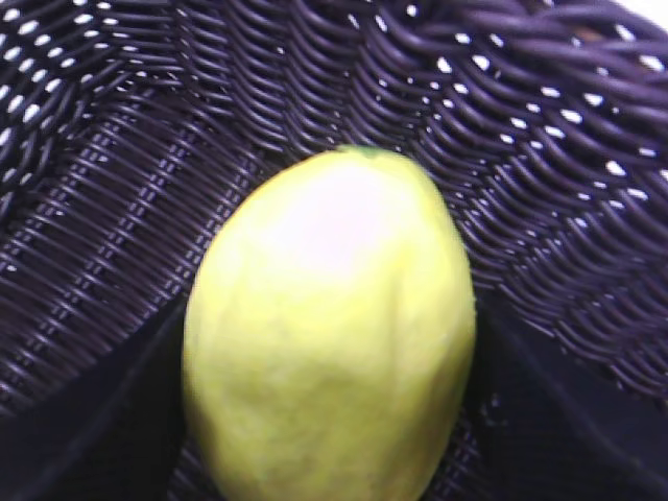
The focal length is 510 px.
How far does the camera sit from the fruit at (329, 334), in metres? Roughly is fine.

0.09 m

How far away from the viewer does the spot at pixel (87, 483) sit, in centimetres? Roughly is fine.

7 cm

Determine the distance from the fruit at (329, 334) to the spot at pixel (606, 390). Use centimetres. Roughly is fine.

4 cm

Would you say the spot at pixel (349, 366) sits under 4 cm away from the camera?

no

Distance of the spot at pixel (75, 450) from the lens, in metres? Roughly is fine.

0.06 m

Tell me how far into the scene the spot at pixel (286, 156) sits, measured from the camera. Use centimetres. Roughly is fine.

19 cm

